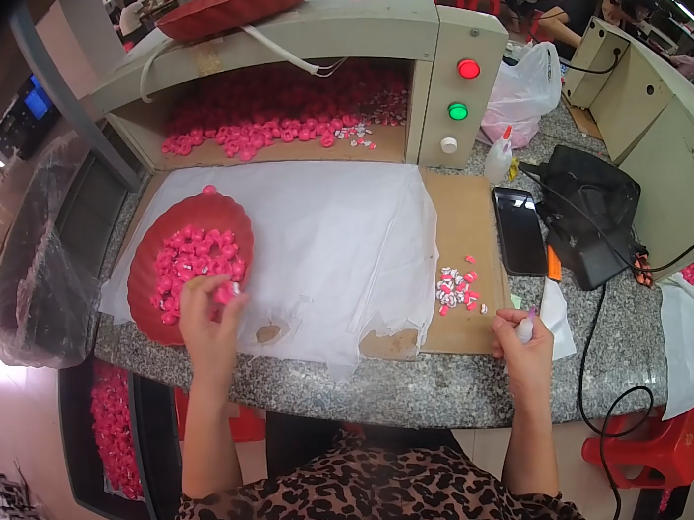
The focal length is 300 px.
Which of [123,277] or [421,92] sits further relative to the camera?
[123,277]

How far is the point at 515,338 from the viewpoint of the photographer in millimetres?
293

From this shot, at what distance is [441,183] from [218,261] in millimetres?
373

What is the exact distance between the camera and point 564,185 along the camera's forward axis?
16.51 inches

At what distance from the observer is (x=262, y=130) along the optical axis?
0.541 metres

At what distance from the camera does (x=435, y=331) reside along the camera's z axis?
38.1 cm

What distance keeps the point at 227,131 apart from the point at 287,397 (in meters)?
0.521

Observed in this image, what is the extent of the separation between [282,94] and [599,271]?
69.6 cm

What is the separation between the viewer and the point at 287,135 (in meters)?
0.529

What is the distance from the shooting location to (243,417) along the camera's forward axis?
90.4 cm

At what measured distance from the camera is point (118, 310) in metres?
0.462

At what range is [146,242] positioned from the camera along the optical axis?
0.463 m

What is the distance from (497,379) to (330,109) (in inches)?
21.75

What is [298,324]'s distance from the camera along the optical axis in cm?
40.0

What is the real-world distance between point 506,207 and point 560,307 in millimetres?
1388

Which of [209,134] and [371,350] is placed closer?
[371,350]

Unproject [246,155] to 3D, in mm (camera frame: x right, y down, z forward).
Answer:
(-193, -200, 526)

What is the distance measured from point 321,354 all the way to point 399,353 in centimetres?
10.3

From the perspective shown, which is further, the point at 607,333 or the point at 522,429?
the point at 607,333

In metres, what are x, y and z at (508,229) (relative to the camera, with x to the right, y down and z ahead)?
(0.938, -0.199, 1.588)

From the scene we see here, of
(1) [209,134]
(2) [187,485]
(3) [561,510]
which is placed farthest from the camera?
(1) [209,134]

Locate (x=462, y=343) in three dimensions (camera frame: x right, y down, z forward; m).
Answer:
(0.154, 0.111, 0.374)

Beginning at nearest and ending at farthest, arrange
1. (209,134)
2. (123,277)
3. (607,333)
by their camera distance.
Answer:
1. (607,333)
2. (123,277)
3. (209,134)
